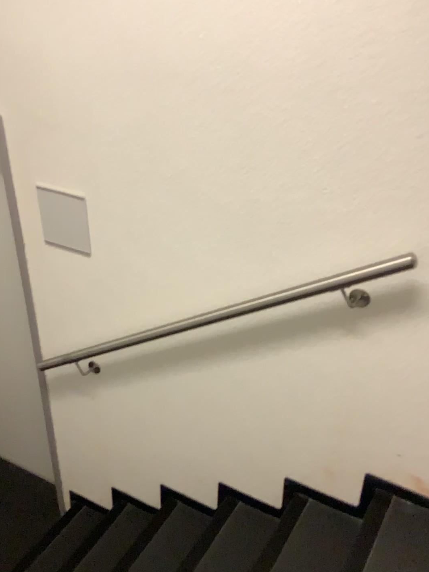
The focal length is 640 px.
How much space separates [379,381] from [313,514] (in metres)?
0.61

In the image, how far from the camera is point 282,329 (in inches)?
78.3

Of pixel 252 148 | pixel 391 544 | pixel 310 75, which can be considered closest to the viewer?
pixel 310 75

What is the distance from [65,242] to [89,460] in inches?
43.0

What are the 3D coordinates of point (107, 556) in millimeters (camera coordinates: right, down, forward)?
(-434, 1099, 2567)

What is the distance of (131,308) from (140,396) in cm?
40

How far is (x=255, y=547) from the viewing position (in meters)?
2.22

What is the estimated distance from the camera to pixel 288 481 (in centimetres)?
227

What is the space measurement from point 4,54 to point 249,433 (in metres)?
1.50

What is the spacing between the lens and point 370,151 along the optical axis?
1599 mm

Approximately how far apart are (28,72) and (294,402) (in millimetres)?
1352

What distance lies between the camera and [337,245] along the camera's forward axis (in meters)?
1.76

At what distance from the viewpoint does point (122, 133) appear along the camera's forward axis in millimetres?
1941

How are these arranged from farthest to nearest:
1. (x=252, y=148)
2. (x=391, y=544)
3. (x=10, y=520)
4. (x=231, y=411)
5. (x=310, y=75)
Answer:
(x=10, y=520) → (x=231, y=411) → (x=391, y=544) → (x=252, y=148) → (x=310, y=75)

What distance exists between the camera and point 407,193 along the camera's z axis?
5.25ft

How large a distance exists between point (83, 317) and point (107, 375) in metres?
0.26

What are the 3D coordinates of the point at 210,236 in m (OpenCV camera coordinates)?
(-0.01, -0.15, 1.96)

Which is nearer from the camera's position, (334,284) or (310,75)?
(310,75)

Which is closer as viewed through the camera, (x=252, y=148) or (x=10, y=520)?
(x=252, y=148)

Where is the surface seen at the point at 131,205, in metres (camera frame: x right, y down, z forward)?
(-0.27, -0.26, 2.06)

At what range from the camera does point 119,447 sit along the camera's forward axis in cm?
269

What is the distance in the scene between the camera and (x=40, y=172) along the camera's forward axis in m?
2.18
